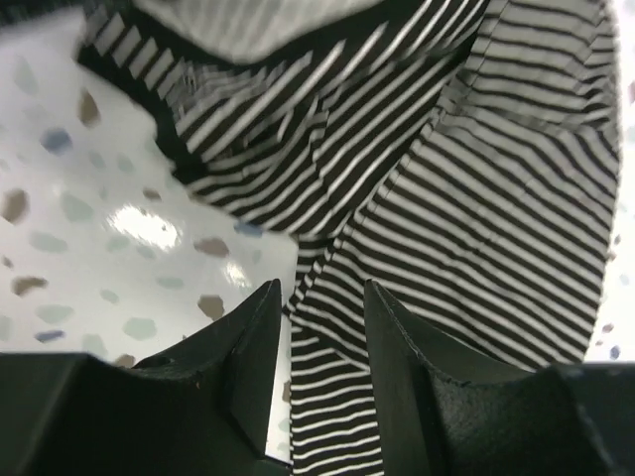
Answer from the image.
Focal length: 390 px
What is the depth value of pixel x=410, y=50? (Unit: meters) Pixel x=410, y=50 sits about 0.189 m away.
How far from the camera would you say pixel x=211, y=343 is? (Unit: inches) The camera is 3.4 in from pixel x=211, y=343.
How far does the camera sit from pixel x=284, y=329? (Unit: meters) Pixel x=284, y=329 sits about 0.253 m away.
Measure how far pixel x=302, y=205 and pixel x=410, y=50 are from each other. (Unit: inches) Close to 3.8 in.
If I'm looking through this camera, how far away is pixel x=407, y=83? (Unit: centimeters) I'd say 20.6 cm.
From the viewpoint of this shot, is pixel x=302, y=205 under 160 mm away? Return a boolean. false
